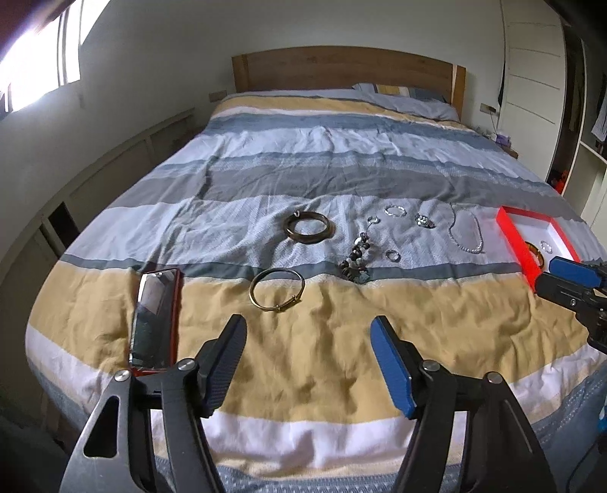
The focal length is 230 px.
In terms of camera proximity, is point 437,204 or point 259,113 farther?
point 259,113

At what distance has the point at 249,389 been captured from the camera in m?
0.20

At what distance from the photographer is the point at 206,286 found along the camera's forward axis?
29.7cm

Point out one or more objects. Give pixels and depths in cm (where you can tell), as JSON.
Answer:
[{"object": "thin gold bangle", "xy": [277, 289]}, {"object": "phone", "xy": [155, 314], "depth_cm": 26.6}, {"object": "dark chunky bangle", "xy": [308, 226]}]

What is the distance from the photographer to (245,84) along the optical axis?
141.3 centimetres

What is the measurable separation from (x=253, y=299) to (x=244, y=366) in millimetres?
88

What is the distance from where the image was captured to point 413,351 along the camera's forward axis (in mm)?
83

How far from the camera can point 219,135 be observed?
87.4 cm

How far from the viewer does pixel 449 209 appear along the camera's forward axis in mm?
411

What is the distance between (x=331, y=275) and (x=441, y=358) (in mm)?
167

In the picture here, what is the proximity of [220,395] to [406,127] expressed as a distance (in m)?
1.21

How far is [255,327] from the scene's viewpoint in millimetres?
250

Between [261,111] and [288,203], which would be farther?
[261,111]

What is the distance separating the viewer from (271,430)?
171 mm

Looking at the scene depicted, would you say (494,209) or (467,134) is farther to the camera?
(467,134)

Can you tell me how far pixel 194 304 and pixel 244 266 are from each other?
0.09 meters

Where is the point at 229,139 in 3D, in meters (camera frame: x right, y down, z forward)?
(-0.310, -0.466, 0.795)

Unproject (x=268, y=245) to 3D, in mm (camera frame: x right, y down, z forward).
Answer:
(-58, -19, 341)
